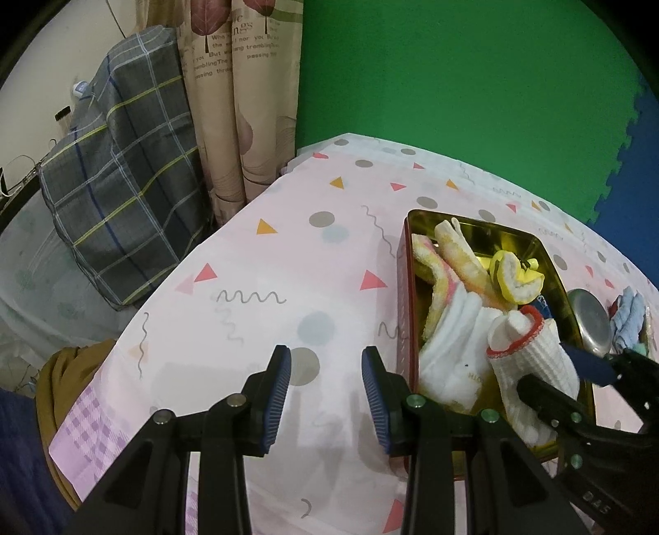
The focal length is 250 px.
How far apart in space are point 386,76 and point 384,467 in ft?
2.06

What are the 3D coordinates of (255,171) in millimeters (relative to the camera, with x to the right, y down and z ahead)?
(-128, -205, 421)

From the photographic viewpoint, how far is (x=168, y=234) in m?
0.54

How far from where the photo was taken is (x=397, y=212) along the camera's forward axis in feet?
1.01

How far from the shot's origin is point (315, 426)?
15.9cm

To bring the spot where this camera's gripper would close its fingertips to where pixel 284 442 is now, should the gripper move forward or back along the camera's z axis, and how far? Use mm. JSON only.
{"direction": "forward", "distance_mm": 21}

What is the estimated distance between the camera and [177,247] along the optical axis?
1.887ft

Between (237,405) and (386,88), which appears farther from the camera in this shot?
(386,88)

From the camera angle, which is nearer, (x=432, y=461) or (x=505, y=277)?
(x=432, y=461)

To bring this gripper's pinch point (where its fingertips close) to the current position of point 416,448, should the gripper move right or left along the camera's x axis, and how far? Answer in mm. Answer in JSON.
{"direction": "right", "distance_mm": 26}

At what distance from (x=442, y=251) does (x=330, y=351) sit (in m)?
0.14

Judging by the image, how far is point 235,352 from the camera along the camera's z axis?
0.648ft

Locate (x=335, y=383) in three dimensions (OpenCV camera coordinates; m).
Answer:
(0.008, 0.076, 0.180)

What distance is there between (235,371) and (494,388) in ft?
0.67

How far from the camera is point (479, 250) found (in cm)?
25.1

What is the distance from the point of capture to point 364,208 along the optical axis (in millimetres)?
317

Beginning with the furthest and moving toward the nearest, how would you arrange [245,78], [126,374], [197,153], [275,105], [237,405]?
[197,153] > [275,105] > [245,78] > [126,374] > [237,405]

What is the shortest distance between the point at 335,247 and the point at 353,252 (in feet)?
0.07

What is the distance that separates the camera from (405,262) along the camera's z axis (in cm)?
20.7

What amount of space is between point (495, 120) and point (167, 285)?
2.030ft

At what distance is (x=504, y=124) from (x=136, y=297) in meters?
0.95

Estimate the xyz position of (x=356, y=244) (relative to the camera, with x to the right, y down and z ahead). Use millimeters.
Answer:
(34, -42, 274)

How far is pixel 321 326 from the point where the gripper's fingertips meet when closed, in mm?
82

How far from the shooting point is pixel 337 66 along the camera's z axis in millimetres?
417

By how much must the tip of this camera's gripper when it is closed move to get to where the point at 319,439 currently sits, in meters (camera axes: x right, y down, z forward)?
(-0.004, 0.075, 0.023)

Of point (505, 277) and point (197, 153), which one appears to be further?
point (197, 153)

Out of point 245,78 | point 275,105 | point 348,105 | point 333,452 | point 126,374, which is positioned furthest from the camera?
point 348,105
